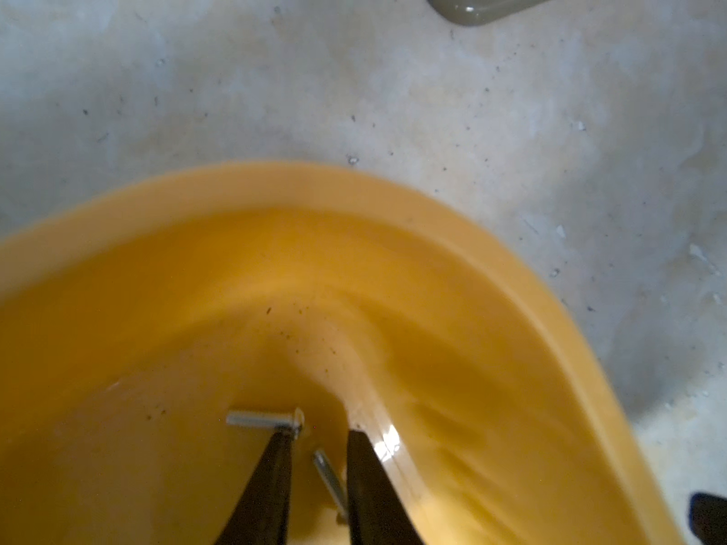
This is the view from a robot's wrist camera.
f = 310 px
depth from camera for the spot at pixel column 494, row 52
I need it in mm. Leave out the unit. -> 116
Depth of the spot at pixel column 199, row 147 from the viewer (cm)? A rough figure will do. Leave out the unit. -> 9
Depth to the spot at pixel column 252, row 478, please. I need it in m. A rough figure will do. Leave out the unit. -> 0.07
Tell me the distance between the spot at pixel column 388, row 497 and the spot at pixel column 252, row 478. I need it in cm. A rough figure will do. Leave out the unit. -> 3
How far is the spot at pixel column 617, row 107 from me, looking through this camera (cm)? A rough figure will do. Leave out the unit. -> 13
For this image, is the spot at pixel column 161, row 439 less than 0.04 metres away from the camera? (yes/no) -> no
